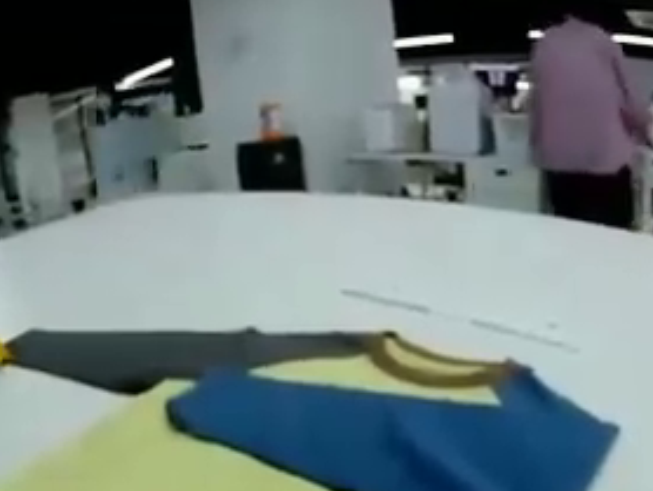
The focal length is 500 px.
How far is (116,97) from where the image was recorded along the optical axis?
5.060 metres

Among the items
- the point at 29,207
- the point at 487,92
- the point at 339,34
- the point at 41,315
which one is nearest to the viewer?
the point at 41,315

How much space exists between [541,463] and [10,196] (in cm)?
566.8

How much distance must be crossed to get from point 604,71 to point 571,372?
5.399 feet

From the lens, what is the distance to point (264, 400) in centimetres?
36.6

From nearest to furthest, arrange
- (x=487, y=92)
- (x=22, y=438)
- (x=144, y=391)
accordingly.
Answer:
(x=22, y=438), (x=144, y=391), (x=487, y=92)

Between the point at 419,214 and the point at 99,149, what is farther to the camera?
the point at 99,149

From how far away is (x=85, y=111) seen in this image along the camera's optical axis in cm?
504.9

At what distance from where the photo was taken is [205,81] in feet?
11.454

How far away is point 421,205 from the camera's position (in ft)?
3.804

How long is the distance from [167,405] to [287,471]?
0.404 ft

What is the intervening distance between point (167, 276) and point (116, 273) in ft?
0.411

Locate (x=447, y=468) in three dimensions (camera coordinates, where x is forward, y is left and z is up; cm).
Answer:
(26.9, -7.4, -12.9)

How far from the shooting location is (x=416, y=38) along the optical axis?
5.769 metres

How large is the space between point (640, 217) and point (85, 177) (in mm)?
5321

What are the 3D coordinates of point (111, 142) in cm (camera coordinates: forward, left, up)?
(506.8, 229.5, 124.2)

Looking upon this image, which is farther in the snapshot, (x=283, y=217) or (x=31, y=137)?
(x=31, y=137)

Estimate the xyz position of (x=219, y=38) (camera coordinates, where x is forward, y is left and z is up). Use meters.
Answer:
(3.322, 0.718, 1.525)

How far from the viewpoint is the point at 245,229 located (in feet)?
3.433

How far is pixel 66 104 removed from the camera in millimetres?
5043

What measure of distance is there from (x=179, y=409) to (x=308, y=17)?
3.100 metres

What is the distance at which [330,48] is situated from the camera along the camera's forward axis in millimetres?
3151

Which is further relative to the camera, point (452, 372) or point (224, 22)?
point (224, 22)
